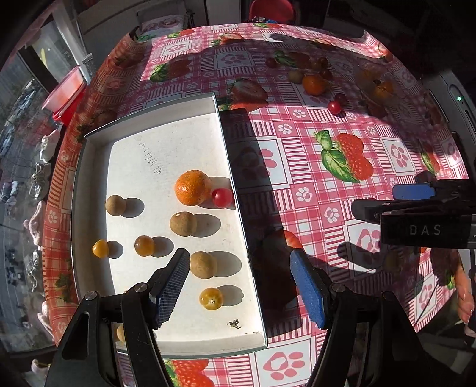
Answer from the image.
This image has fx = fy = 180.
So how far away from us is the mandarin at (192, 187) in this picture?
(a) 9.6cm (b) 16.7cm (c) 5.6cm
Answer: (b) 16.7cm
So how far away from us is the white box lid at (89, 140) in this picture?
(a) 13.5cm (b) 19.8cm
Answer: (b) 19.8cm
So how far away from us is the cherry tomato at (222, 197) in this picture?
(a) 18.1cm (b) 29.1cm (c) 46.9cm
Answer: (a) 18.1cm
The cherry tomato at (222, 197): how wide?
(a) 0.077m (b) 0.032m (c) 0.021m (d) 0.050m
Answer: (c) 0.021m
